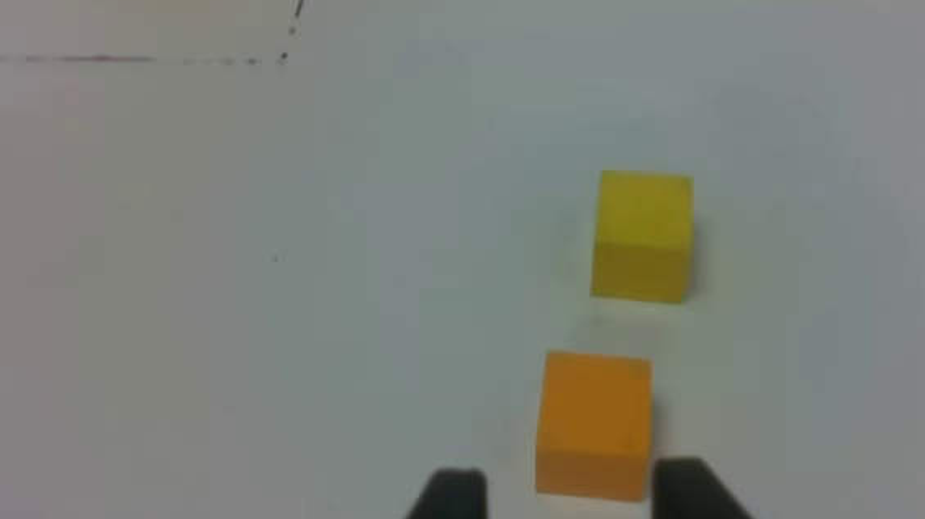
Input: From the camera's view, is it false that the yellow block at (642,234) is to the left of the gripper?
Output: Yes.
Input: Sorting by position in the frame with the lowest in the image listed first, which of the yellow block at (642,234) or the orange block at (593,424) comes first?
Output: The orange block.
